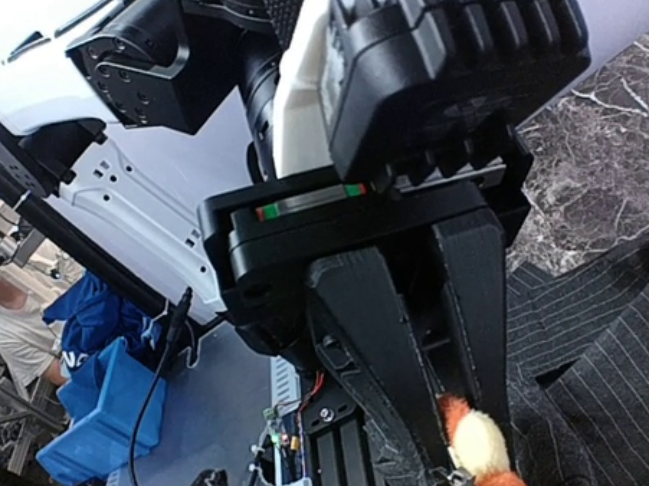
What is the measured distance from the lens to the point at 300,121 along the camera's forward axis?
118 millimetres

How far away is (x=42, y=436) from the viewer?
115.14 inches

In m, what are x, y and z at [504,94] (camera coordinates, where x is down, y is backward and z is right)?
(-0.022, -0.067, 0.026)

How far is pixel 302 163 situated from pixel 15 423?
3715 mm

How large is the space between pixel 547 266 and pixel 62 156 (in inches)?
17.64

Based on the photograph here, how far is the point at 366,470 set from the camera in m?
0.41

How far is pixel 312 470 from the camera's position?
45.1cm

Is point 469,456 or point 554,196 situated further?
point 554,196

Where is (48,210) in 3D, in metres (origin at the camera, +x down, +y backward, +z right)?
(-0.046, -0.631, -0.396)

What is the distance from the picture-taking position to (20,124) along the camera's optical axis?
1.077ft

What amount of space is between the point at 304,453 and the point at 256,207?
1.348 ft

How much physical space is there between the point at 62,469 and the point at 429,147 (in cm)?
82.7

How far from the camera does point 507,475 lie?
0.10m

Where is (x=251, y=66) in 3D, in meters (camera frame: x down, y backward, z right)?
(-0.074, -0.196, -0.031)

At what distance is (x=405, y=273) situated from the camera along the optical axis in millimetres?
139

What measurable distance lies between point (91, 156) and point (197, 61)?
0.848 feet

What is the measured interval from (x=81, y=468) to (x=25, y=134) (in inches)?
22.47

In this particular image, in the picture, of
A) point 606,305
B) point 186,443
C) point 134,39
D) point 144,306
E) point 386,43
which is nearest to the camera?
point 386,43

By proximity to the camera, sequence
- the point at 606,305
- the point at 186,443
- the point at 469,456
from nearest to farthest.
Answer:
the point at 469,456, the point at 606,305, the point at 186,443

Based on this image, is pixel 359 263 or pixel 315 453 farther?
pixel 315 453

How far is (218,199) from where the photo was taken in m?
0.13

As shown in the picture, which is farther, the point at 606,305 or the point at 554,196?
the point at 554,196

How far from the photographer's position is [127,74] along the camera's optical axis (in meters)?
0.20
